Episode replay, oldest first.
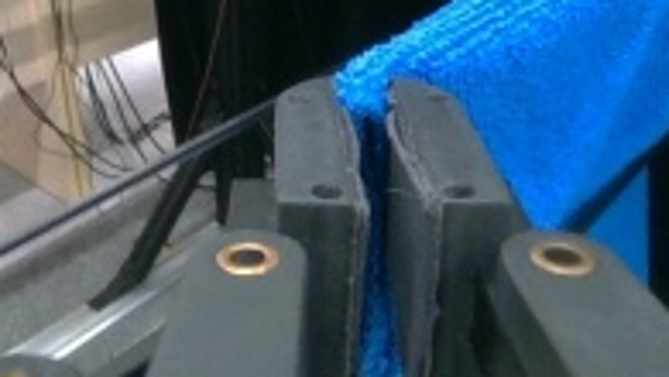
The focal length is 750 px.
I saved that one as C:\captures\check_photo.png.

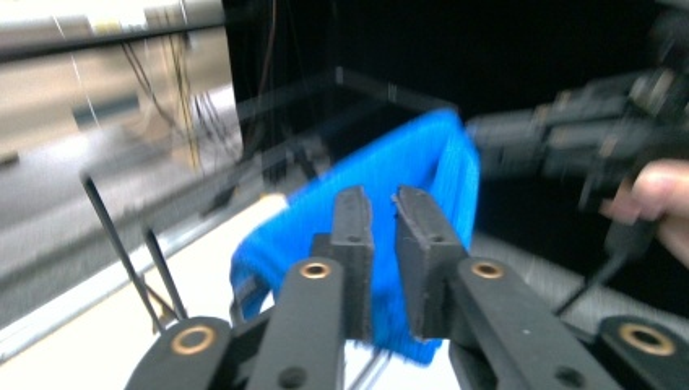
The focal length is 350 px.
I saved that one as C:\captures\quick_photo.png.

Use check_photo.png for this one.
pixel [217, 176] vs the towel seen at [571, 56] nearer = The towel seen at [571, 56].
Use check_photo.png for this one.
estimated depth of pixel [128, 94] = 5.8 ft.
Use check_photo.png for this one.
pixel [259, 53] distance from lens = 4.5 ft.
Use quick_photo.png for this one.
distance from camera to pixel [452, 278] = 0.2 ft.
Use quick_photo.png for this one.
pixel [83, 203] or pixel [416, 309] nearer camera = Pixel [416, 309].
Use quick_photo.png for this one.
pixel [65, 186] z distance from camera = 4.7 ft.
